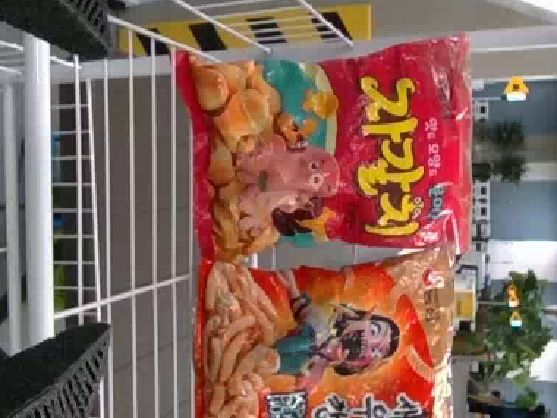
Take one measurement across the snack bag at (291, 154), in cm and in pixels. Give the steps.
Actual size ≈ 21.4 cm
Edge pixels: (194, 161), (469, 142)
Size in the image = √((469 - 194)² + (161 - 142)²) = 276 px
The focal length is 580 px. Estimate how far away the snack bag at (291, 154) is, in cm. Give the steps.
Depth = focal length × actual size / size in the image = 580 × 21.4 / 276 = 45.0 cm
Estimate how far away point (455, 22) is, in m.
1.482
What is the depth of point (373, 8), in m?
1.545
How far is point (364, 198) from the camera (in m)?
0.425
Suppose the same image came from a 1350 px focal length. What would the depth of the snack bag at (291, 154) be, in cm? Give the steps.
Depth = focal length × actual size / size in the image = 1350 × 21.4 / 276 = 104.7 cm
